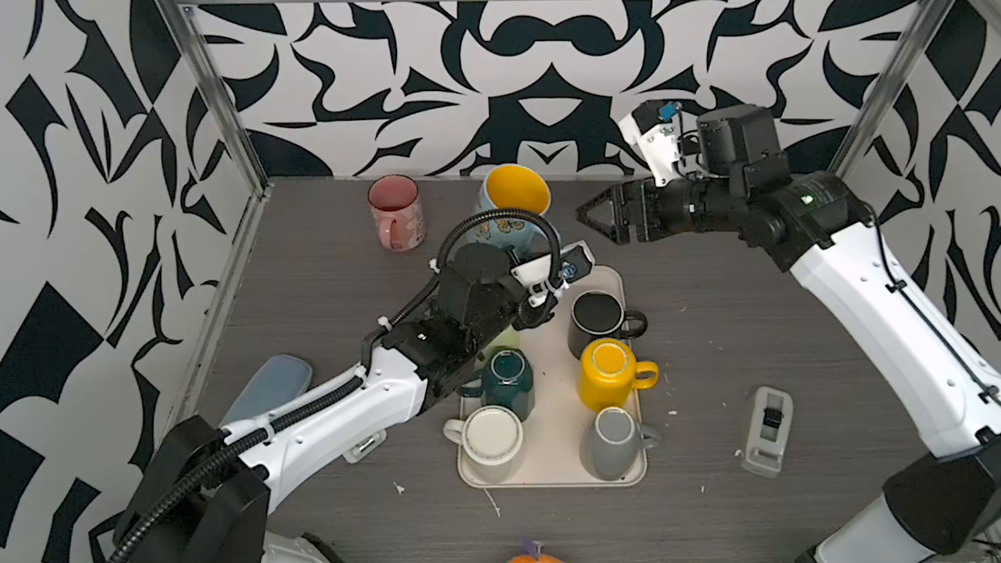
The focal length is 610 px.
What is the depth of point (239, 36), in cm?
102.9
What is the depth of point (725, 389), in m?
0.936
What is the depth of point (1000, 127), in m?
0.859
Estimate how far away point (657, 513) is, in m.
0.835
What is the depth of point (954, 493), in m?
0.437
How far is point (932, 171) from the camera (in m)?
1.015
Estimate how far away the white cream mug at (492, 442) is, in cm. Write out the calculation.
Physical size ≈ 8.9 cm
Edges: (463, 460), (520, 423)
Apparent size = sqrt((520 - 463)^2 + (460 - 423)^2) = 68 px
Distance from the camera = focal length * physical size / apparent size = 610 * 8.9 / 68 = 79.8 cm
